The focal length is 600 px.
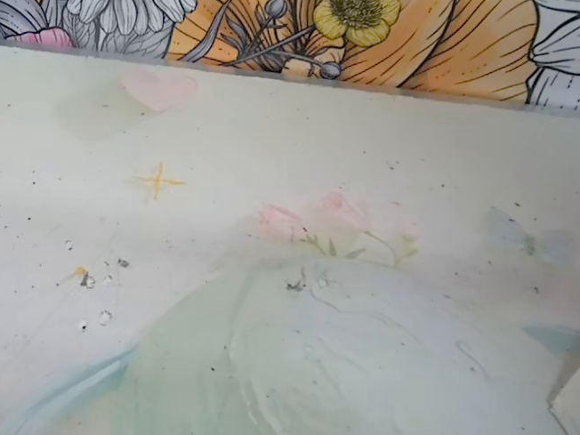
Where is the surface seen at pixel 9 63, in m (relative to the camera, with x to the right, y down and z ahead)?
(-0.196, -0.101, 0.382)

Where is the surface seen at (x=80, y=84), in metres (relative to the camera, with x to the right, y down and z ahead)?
(-0.142, -0.083, 0.378)

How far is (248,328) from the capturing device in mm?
265

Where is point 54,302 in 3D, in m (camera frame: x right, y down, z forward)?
(-0.105, 0.036, 0.251)

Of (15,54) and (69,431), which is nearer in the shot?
(69,431)

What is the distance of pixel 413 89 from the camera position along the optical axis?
1.590 feet

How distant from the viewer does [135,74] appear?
1.310 feet

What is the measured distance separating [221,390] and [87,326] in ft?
0.204

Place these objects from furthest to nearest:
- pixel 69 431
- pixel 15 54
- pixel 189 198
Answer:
pixel 15 54 → pixel 189 198 → pixel 69 431

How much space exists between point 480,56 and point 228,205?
246 millimetres

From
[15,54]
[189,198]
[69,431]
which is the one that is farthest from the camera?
[15,54]

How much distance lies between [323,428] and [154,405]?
0.065m

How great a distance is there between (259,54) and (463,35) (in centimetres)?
14.2

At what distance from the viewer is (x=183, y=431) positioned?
0.734 feet

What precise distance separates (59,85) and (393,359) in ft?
0.849

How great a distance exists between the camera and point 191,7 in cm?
43.6

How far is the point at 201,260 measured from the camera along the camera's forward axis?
0.945ft

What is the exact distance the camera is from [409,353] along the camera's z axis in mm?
276

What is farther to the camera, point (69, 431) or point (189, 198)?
point (189, 198)

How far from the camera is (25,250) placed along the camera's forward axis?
268 mm

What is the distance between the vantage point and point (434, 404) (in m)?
0.260

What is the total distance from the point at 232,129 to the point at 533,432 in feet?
0.692
